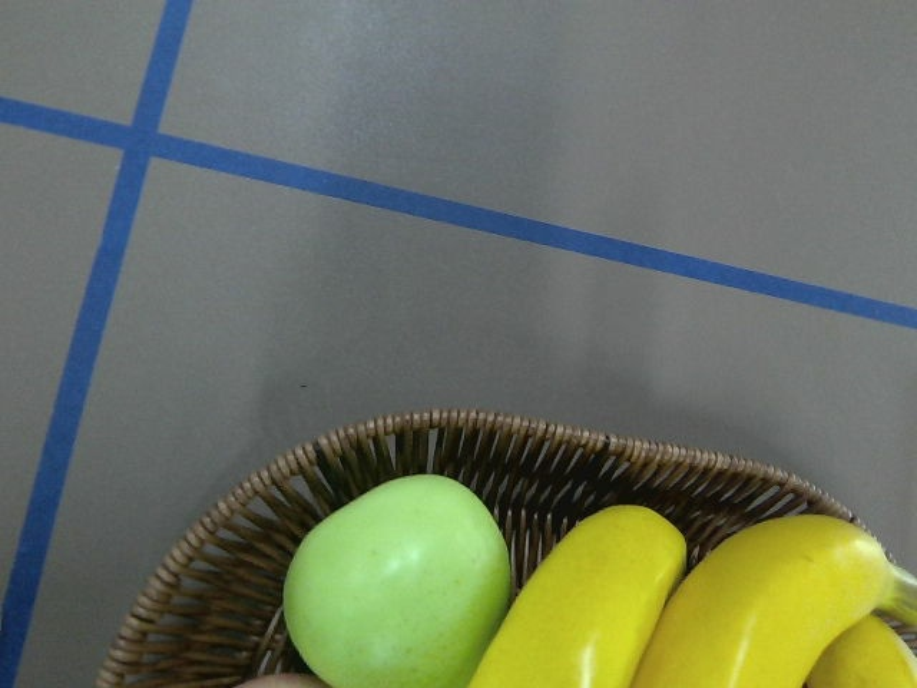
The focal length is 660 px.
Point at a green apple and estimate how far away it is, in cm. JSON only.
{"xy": [396, 588], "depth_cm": 18.9}
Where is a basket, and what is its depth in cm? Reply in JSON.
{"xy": [205, 619], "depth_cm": 22.4}
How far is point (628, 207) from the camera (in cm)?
29.9
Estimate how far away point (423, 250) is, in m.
0.278
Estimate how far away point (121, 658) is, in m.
0.201
